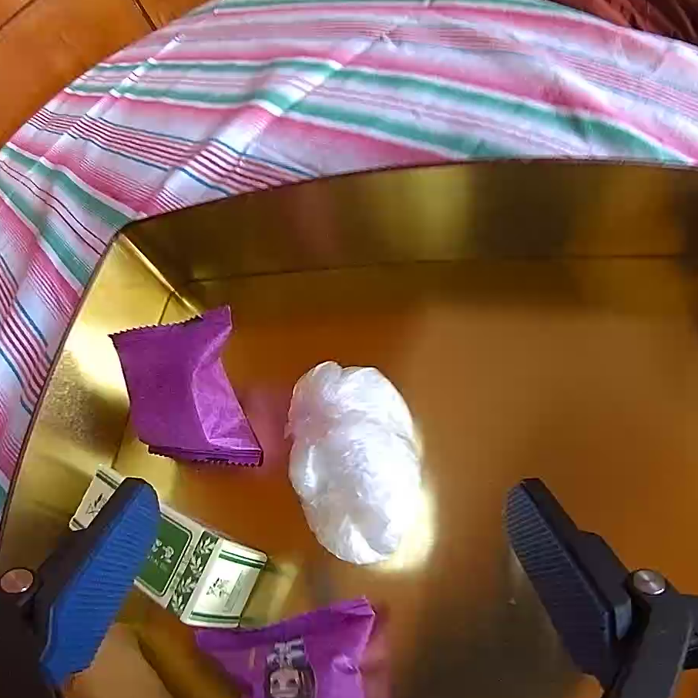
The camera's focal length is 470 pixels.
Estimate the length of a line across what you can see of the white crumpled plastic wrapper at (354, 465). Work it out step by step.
Actual size ≈ 6.2 cm
Endpoints: (347, 367), (363, 565)
Size in the image = √((363 - 347)² + (565 - 367)²) = 199 px
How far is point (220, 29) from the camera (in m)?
0.454
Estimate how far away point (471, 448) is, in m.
0.157
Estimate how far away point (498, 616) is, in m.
0.127
